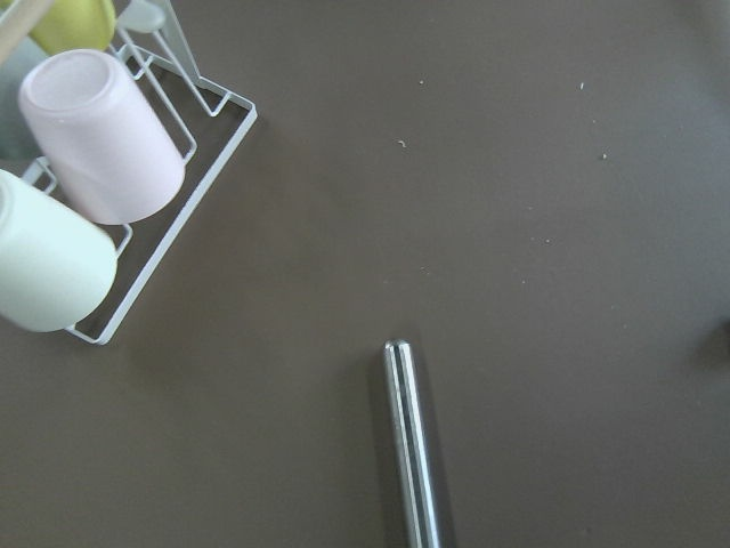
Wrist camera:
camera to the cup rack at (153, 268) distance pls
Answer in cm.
Approx. 41.8 cm
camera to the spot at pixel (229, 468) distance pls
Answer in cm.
Approx. 38.4 cm
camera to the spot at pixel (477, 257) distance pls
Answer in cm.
Approx. 43.4 cm
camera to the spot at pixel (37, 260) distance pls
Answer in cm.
Approx. 27.7 cm
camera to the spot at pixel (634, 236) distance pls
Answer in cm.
Approx. 44.5 cm
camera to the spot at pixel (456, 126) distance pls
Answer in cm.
Approx. 46.4 cm
